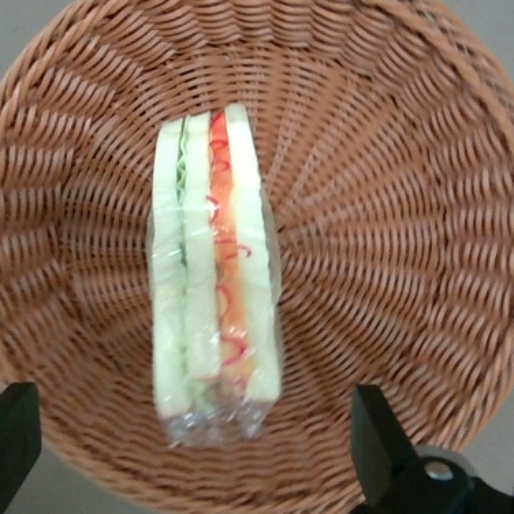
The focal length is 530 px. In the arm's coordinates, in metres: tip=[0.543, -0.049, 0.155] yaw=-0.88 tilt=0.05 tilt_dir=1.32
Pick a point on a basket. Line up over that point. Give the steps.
Basket: pixel (440, 161)
Spot straight below the gripper: (208, 352)
Offset right in the image ≈ 0.120 m
Offset up in the image ≈ 0.068 m
Image right, in the arm's axes = (cos(yaw), sin(yaw)) = (cos(-0.88), sin(-0.88)) = (0.637, -0.771)
Image up, in the arm's axes = (-sin(yaw), cos(yaw)) = (0.771, 0.637)
Move = offset right × image right + offset up × image up = 0.120 × (0.637, -0.771) + 0.068 × (0.771, 0.637) = (0.129, -0.049) m
Target = tip + move = (0.543, -0.049) + (0.129, -0.049) = (0.672, -0.098) m
Distance to move = √(0.129² + (-0.049)²) = 0.138 m
Lined up before the move (within 0.02 m)? 0.138 ≥ 0.02, so no
